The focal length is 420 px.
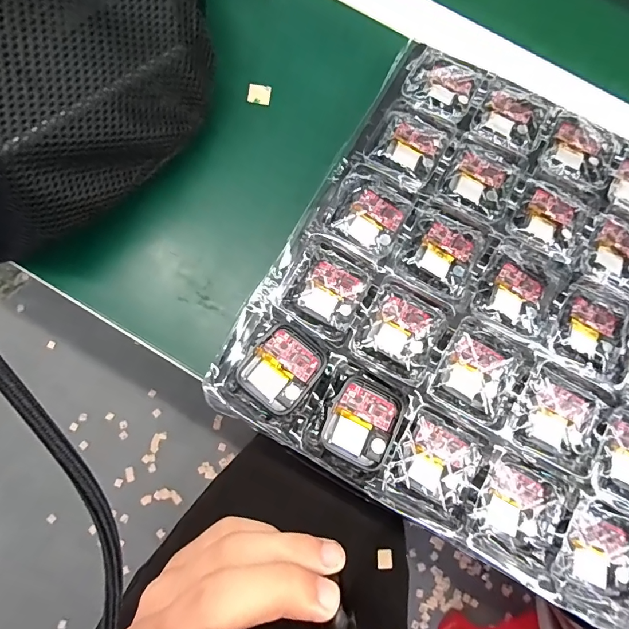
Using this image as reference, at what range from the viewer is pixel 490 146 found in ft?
0.898

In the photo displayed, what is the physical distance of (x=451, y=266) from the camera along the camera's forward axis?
259mm

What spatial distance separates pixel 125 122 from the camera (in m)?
0.236

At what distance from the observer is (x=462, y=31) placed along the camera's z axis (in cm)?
34.3

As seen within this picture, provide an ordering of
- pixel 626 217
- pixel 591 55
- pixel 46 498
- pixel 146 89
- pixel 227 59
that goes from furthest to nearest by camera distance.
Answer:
1. pixel 46 498
2. pixel 591 55
3. pixel 227 59
4. pixel 626 217
5. pixel 146 89

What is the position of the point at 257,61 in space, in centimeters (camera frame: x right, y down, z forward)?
(-4.3, -19.1, 31.4)

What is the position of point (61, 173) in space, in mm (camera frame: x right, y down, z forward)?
(-137, -76, 225)

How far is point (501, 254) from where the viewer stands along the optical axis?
25.2cm

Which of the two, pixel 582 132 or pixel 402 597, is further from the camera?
pixel 402 597

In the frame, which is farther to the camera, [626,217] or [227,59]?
[227,59]

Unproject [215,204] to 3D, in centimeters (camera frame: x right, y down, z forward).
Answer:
(-6.8, -7.5, 28.6)

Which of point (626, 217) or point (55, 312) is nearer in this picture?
point (626, 217)

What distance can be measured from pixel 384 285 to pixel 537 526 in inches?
6.08

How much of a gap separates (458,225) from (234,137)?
16.7cm

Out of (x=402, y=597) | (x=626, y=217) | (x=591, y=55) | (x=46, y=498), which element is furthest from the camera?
(x=46, y=498)

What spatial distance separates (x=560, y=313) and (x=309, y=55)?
26.3 cm

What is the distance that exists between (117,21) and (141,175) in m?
0.080

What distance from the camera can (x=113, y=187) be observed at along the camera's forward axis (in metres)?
0.254

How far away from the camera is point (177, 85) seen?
0.821 feet

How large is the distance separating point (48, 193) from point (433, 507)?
268 millimetres

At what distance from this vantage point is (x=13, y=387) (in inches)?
4.65

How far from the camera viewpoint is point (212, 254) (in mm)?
282
